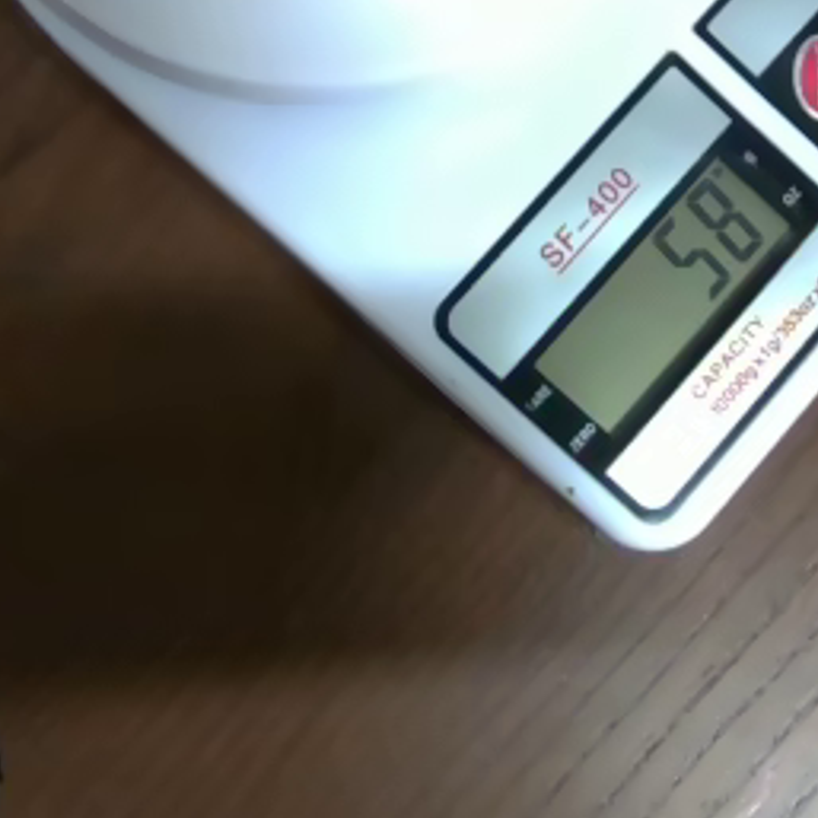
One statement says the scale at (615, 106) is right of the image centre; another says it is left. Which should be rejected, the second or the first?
The second

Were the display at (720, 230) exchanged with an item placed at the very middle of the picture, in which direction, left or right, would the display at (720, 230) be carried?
Left

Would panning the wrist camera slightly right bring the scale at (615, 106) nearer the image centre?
Yes

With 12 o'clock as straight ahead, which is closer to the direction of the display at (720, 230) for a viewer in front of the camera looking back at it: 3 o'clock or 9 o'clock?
9 o'clock

